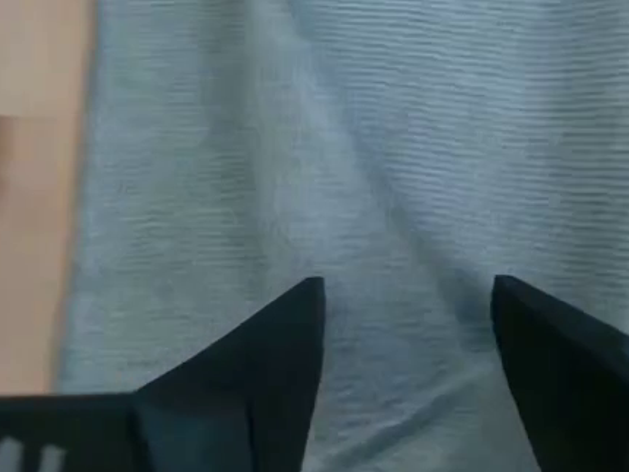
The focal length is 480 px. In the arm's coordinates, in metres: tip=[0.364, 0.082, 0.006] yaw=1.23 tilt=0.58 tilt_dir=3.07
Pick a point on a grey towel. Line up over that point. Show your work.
Grey towel: at (388, 123)
Where the gripper would land: (417, 295)
Error right in the image ≈ -0.007 m
Error up in the image ≈ 0.046 m
Image right, in the arm's axes = (cos(yaw), sin(yaw)) = (cos(1.23), sin(1.23)) = (0.334, 0.942)
Image up, in the arm's axes = (-sin(yaw), cos(yaw)) = (-0.942, 0.334)
Move = error right × image right + error up × image up = -0.007 × (0.334, 0.942) + 0.046 × (-0.942, 0.334) = (-0.046, 0.009) m
Goal = tip + move = (0.364, 0.082) + (-0.046, 0.009) = (0.318, 0.091) m
Distance to move = √((-0.046)² + 0.009²) = 0.047 m
Already lined up (within 0.02 m)? 0.047 ≥ 0.02, so no
